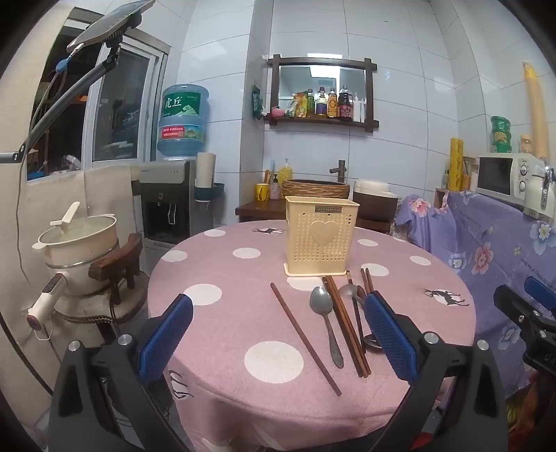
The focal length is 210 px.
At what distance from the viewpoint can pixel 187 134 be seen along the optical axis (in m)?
0.889

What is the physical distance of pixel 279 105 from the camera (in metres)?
1.311

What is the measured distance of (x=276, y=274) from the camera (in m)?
0.437

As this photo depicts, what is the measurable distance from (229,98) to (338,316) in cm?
116.0

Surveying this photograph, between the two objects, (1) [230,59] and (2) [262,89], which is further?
(2) [262,89]

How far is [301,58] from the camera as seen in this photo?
111.9 cm

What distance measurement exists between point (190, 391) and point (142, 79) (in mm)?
1389

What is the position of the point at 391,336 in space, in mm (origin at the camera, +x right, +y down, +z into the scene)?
(47, 43, 73)

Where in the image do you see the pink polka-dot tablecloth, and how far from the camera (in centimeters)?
(243, 348), 23.9 centimeters

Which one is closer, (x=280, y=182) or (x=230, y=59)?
(x=230, y=59)

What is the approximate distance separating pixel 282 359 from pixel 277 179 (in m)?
1.231

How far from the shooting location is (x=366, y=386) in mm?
178

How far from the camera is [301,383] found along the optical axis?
190 millimetres

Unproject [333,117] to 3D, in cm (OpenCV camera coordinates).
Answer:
(35.1, -73.6, 118.5)

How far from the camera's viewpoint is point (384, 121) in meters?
1.180

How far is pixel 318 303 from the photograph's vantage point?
0.322 meters

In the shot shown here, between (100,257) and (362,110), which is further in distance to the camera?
(362,110)

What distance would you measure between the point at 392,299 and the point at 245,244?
0.403m
